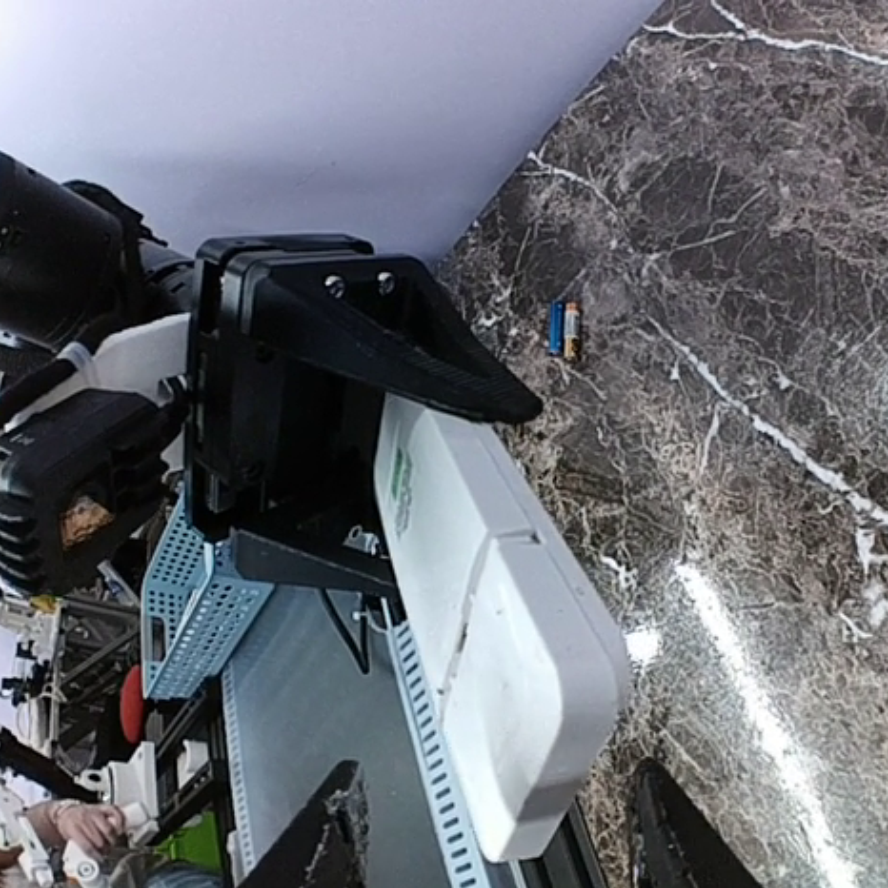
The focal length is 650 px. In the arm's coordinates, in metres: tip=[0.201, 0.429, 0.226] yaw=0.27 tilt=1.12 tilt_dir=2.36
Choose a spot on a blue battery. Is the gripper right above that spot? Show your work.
Blue battery: pixel (557, 305)
Where the gripper would land: (534, 788)
Gap right in the picture: about -0.153 m (as if seen from straight overhead; perspective puts the point's pixel right of the landing spot)
Gap up in the picture: about 0.300 m
Picture right, in the arm's axes = (cos(yaw), sin(yaw)) = (cos(0.27), sin(0.27)) = (0.964, 0.267)
Picture up, in the arm's axes = (-sin(yaw), cos(yaw)) = (-0.267, 0.964)
Move = gap right * picture right + gap up * picture up = -0.153 * (0.964, 0.267) + 0.300 * (-0.267, 0.964) = (-0.228, 0.248) m
New position = tip + move = (0.201, 0.429) + (-0.228, 0.248) = (-0.027, 0.677) m
Length of the move = sqrt((-0.228)^2 + 0.248^2) = 0.337 m
Lined up (within 0.02 m)? 0.337 >= 0.02, so no
